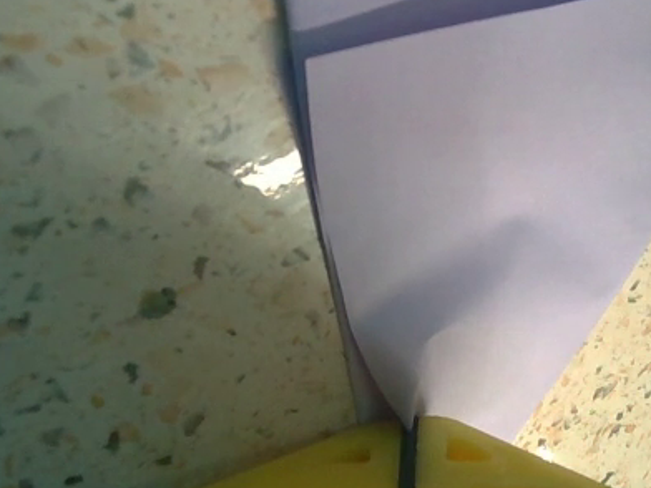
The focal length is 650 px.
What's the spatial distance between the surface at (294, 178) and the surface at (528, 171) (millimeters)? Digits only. 34
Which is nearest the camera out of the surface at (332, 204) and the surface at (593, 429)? surface at (332, 204)
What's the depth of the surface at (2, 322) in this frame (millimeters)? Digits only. 60
